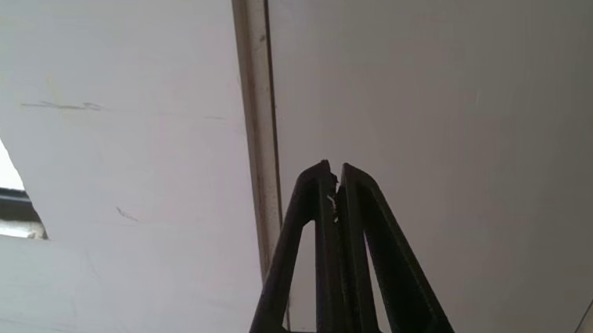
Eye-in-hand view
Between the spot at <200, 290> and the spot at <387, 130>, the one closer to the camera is the spot at <387, 130>.
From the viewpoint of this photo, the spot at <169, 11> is 24.1in away.
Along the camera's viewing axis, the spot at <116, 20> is 24.8in out.
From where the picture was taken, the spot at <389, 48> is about 24.4in away.
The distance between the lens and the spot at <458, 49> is 23.8in.
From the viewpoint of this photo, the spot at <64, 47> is 26.2in away.
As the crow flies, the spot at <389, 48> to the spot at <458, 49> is 3.1in.
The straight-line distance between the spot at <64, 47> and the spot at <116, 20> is 3.6in.
